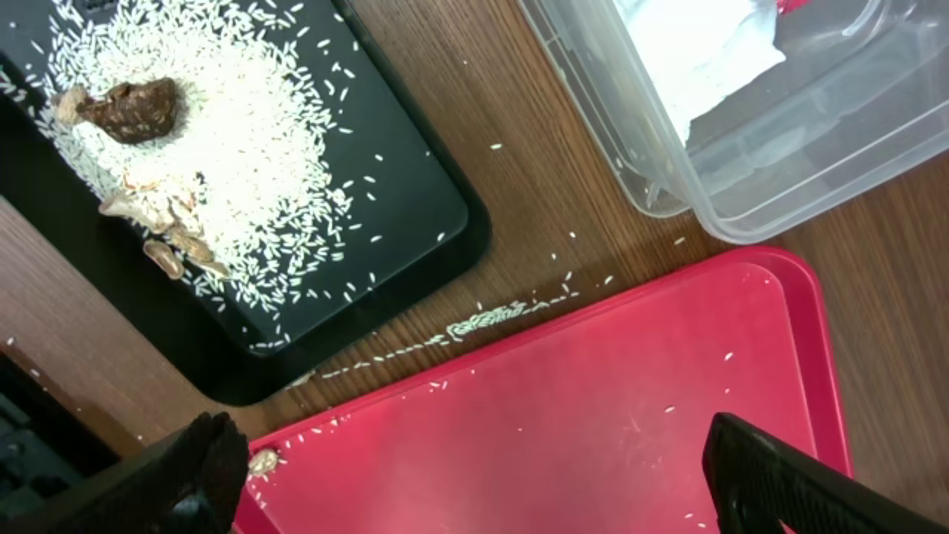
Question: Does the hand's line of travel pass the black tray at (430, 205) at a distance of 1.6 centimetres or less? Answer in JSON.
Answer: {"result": false}

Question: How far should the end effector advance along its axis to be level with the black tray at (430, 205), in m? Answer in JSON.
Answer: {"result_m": 0.189}

